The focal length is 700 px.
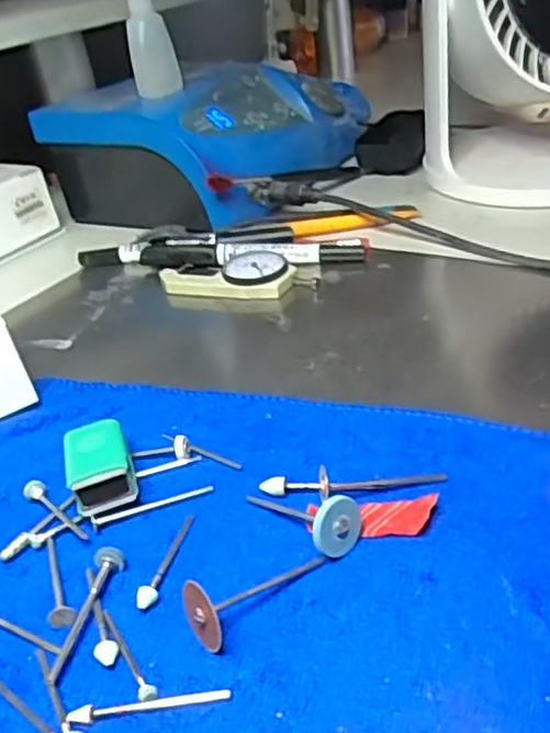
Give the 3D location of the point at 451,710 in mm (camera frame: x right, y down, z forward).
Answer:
(45, 88, 169)

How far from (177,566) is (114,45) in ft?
1.559

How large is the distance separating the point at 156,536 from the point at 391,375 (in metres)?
0.128

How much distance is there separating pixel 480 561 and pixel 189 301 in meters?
0.259

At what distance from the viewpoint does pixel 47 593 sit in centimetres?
23.0

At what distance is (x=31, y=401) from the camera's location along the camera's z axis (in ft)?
1.084

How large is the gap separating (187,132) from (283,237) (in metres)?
0.097

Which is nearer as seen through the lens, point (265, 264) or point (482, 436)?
point (482, 436)

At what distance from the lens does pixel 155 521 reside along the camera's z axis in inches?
9.91

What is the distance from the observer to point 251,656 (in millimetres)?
194

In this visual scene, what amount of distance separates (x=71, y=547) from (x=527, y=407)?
402mm

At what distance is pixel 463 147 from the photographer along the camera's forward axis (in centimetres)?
58.8

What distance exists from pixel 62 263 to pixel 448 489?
40.2 centimetres

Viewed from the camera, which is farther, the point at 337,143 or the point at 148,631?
the point at 337,143

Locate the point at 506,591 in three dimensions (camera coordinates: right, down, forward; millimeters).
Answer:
(68, 66, 196)

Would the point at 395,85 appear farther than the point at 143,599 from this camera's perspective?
Yes

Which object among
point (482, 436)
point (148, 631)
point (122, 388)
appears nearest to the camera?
point (148, 631)

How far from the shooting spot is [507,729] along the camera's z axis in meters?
0.162

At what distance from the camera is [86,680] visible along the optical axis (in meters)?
0.197

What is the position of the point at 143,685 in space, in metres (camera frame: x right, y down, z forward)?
(-0.036, 0.087, 0.189)

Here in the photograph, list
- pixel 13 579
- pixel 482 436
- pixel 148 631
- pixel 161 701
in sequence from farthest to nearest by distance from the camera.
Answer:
pixel 482 436 → pixel 13 579 → pixel 148 631 → pixel 161 701

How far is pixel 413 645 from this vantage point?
187 millimetres

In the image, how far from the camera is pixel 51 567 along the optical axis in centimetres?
24.0
